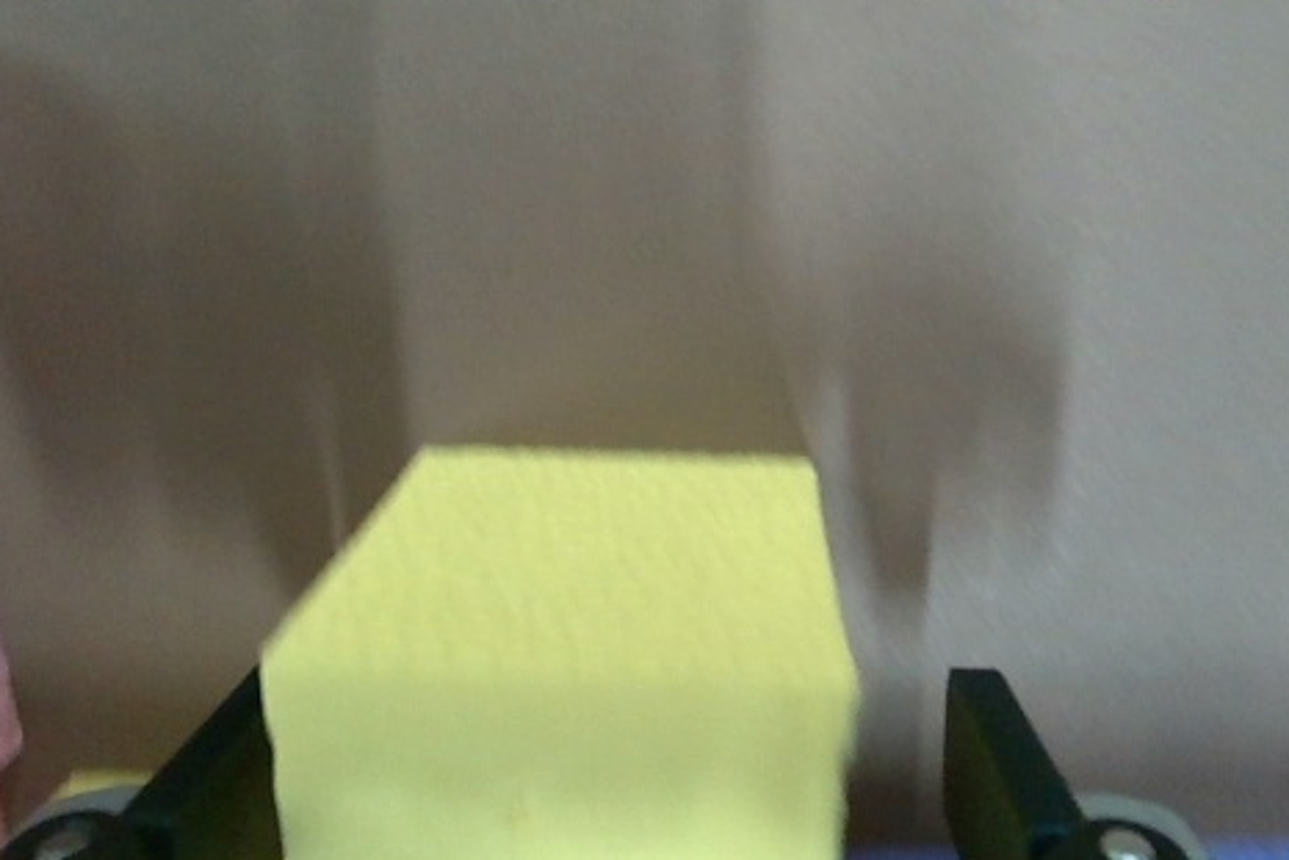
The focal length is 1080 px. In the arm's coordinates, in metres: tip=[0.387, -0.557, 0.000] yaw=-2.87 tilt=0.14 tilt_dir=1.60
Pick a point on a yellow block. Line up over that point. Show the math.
Yellow block: pixel (565, 717)
Where the gripper would land: (635, 694)
Gap right in the image ≈ -0.001 m
Gap up in the image ≈ 0.034 m, after correcting for the viewing angle (in raw pixels, the point is below the landing spot)
Image right, in the arm's axes = (cos(yaw), sin(yaw)) = (cos(-2.87), sin(-2.87)) = (-0.963, -0.268)
Image up, in the arm's axes = (-sin(yaw), cos(yaw)) = (0.268, -0.963)
Move = gap right × image right + gap up × image up = -0.001 × (-0.963, -0.268) + 0.034 × (0.268, -0.963) = (0.010, -0.032) m
Goal = tip + move = (0.387, -0.557) + (0.010, -0.032) = (0.397, -0.589) m
Length of the move = √(0.010² + (-0.032)²) = 0.034 m
Lined up to begin with (within 0.02 m)? 0.034 ≥ 0.02, so no
